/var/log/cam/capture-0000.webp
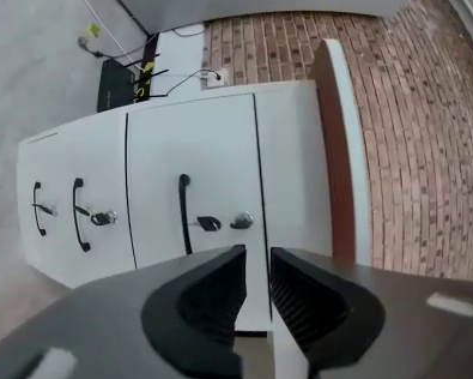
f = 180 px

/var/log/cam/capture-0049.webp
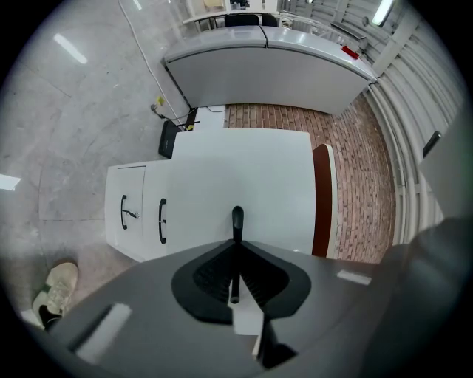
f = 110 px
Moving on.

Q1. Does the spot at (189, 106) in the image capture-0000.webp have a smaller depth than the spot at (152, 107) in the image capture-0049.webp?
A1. yes

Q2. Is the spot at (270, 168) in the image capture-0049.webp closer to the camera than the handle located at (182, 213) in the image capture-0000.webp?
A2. yes

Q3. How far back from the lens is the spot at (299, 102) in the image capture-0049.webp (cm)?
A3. 77.2cm

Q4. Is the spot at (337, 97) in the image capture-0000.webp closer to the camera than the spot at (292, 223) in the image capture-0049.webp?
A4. no

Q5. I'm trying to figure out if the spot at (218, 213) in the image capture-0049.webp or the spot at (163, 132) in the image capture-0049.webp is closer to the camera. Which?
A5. the spot at (218, 213) in the image capture-0049.webp

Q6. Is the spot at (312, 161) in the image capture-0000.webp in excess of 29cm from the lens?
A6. no

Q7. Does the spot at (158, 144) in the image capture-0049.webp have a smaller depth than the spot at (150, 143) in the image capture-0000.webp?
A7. no

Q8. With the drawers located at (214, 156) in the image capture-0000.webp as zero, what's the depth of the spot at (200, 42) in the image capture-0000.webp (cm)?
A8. 59.5cm

